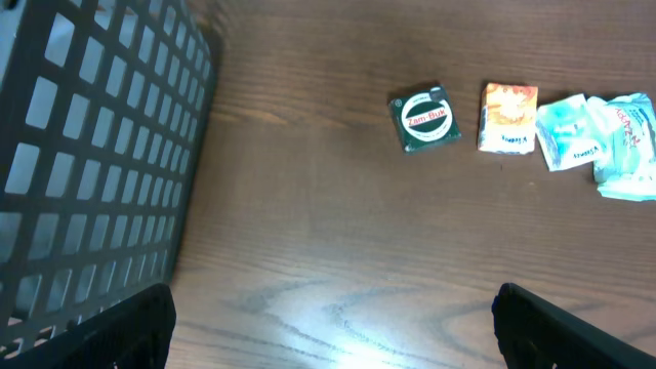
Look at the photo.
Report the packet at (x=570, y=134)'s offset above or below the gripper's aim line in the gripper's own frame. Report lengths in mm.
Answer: Down by 34 mm
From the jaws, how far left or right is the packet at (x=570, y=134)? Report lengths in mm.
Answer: Right by 256 mm
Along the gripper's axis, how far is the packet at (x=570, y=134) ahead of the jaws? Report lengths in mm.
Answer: 269 mm
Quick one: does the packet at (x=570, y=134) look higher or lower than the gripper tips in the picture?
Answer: Higher
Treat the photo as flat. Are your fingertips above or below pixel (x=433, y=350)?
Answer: Above
